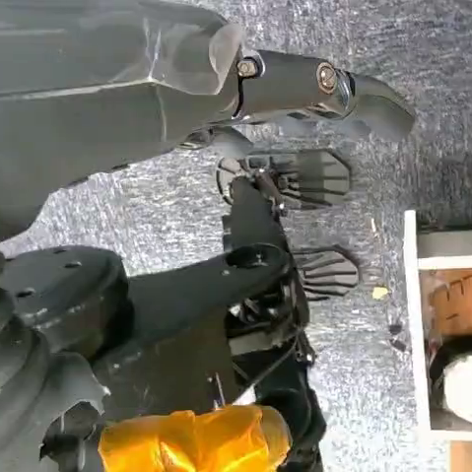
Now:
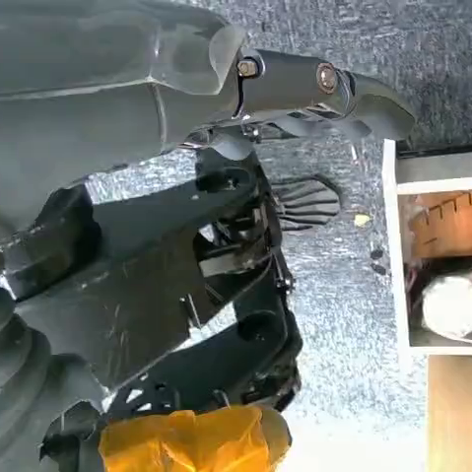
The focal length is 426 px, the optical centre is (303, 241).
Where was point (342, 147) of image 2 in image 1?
[362, 219]
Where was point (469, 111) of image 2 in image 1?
out of view
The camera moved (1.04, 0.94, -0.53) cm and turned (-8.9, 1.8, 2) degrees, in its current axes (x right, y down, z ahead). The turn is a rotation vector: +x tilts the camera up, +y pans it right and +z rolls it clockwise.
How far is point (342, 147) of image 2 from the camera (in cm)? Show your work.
In image 1: (362, 219)
Lens distortion: small
With the camera's turn undone = (362, 219) rotated by (8.9, -1.8, -2) degrees = (347, 150)
Parallax in x = 347 − 342 = 5 px, too small to triangulate
Estimated depth ≈ 89.9 cm
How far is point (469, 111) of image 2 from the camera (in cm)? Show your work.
In image 1: out of view, so can't triangulate
Estimated depth ≈ 81.1 cm
